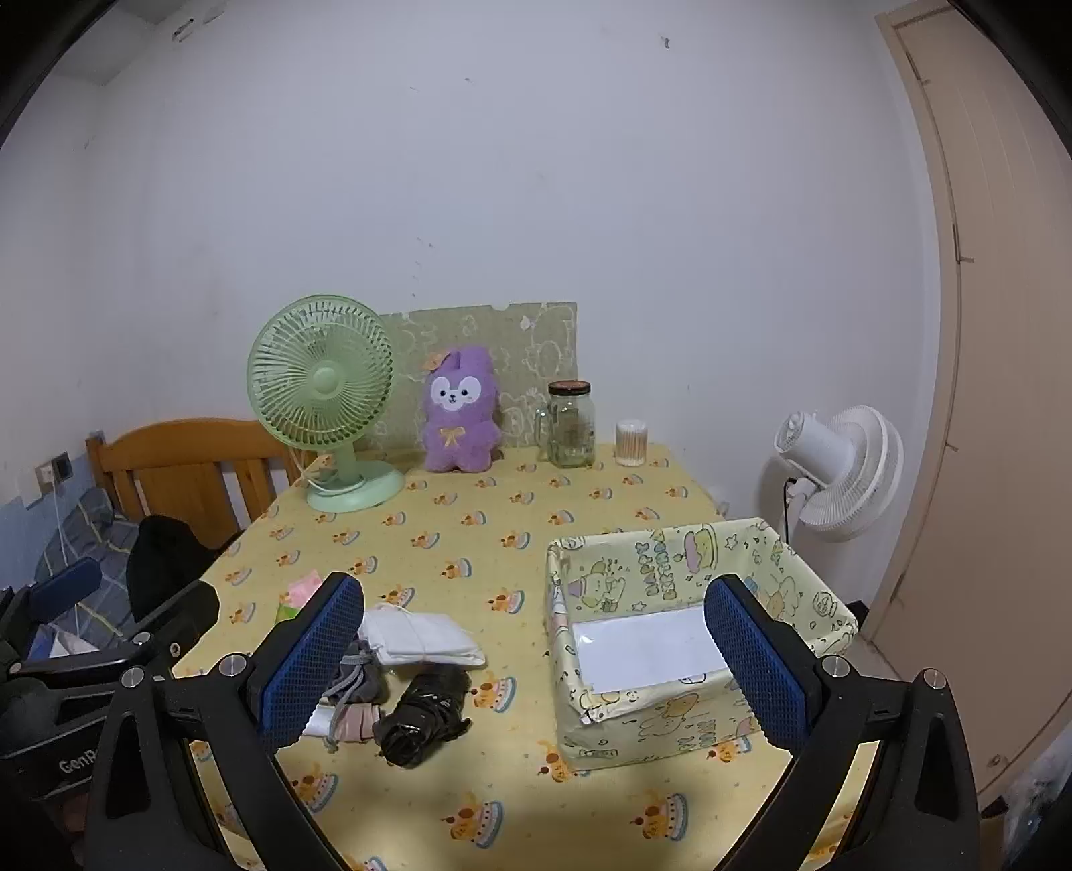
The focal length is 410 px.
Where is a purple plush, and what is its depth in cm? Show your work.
Pixel: (463, 433)
Endpoints: (461, 348), (461, 470)
Size in pixels = 470 - 348 = 122 px
Actual size ≈ 22.0 cm
Distance from the camera = focal length * actual size / size in pixels = 410 * 22.0 / 122 = 73.9 cm
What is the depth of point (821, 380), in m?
0.771
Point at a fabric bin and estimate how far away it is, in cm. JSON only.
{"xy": [620, 575], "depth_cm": 33.0}
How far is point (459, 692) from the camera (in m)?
0.276
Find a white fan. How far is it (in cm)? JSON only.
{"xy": [850, 457], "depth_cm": 62.3}
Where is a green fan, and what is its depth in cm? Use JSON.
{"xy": [318, 370], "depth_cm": 46.8}
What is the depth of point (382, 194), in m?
0.625
